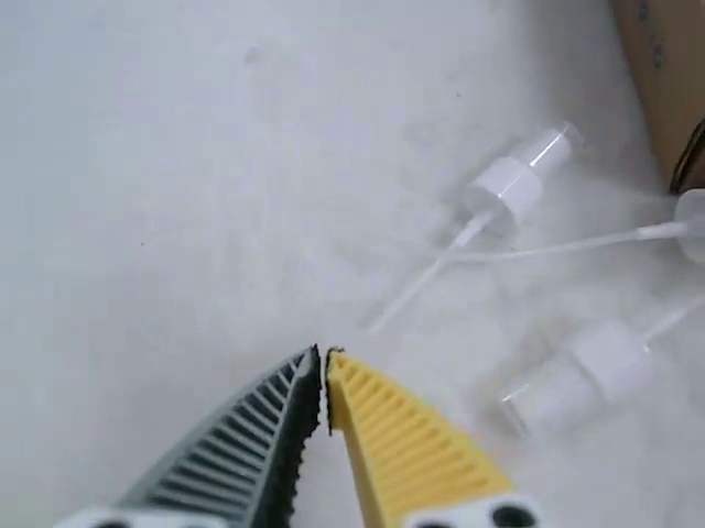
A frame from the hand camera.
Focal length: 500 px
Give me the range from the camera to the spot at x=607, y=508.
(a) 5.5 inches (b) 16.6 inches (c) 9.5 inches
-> (a)
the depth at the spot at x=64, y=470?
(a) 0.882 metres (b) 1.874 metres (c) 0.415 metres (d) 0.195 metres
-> (d)
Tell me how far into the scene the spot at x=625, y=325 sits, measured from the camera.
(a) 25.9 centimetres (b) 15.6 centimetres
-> (b)
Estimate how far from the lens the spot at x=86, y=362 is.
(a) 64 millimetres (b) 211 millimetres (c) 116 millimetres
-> (b)
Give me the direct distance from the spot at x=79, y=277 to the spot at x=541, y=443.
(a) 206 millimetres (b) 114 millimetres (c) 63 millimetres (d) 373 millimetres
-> (a)
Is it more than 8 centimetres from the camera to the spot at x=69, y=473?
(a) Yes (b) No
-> (a)
